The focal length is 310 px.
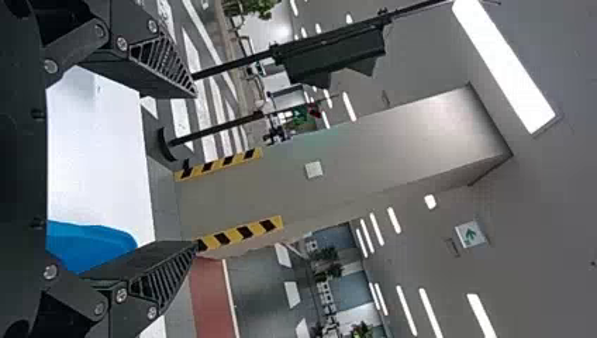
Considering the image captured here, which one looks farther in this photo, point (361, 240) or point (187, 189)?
point (361, 240)

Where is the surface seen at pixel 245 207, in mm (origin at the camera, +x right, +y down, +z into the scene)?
(-464, 324, 2467)

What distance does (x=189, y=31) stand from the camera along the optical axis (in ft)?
15.852

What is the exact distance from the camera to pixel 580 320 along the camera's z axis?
225.2cm

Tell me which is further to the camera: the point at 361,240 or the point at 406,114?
the point at 361,240

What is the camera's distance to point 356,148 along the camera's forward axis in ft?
8.374

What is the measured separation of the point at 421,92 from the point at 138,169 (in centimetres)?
355.5

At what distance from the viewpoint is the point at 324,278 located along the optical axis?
35.579 ft

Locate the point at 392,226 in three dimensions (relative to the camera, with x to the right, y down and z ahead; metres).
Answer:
(1.948, 1.283, 6.697)

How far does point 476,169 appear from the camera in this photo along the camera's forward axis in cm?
258.8

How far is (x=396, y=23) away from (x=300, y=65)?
2331 mm

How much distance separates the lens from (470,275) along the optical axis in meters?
3.804

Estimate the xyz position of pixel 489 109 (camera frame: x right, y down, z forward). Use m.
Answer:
(1.540, -0.484, 2.514)

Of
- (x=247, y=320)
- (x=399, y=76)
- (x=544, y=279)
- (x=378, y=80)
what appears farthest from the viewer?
(x=378, y=80)

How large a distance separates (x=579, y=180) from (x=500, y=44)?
1035 mm

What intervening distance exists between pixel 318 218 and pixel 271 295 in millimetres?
3000

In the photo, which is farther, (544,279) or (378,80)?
(378,80)

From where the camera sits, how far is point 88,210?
44.7 centimetres

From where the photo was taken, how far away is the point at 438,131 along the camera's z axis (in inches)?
99.54

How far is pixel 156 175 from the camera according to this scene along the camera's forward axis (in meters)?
2.329

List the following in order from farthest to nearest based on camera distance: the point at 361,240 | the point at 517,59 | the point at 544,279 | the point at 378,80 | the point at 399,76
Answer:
the point at 361,240 > the point at 378,80 > the point at 399,76 > the point at 544,279 > the point at 517,59

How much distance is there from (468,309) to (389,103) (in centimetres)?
314.4

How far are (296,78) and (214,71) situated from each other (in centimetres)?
55.3
